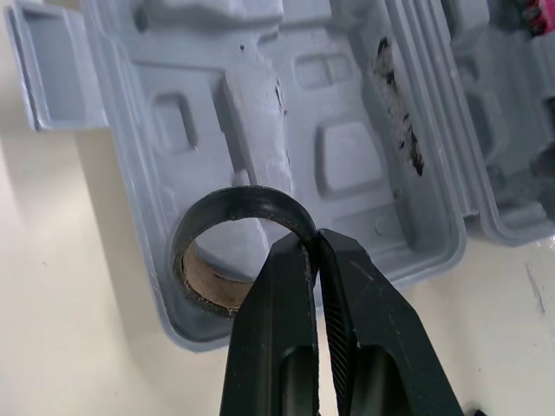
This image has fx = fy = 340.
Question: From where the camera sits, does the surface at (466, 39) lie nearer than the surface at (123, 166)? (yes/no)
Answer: no

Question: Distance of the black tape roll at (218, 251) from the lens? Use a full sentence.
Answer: Judging by eye, the black tape roll at (218, 251) is 0.114 m from the camera.

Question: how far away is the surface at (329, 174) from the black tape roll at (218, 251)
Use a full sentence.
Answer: Between the black tape roll at (218, 251) and the surface at (329, 174), the distance is 0.051 m.

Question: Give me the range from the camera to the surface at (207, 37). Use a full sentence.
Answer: The distance from the camera to the surface at (207, 37) is 0.123 m.

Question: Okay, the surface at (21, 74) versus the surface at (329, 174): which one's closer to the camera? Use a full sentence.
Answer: Of the surface at (21, 74) and the surface at (329, 174), the camera is closer to the surface at (21, 74).

